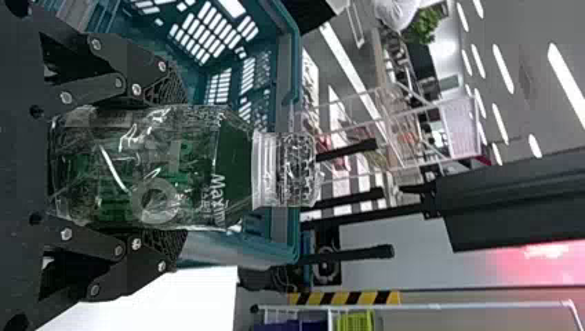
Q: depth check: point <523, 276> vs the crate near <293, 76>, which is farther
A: Point <523, 276>.
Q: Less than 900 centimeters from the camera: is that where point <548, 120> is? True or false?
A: True.
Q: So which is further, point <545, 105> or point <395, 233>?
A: Point <545, 105>.
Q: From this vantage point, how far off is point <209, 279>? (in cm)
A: Roughly 57.9 centimeters.
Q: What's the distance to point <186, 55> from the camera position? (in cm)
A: Roughly 62.7 centimeters.
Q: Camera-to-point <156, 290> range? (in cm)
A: Roughly 48.1 centimeters.
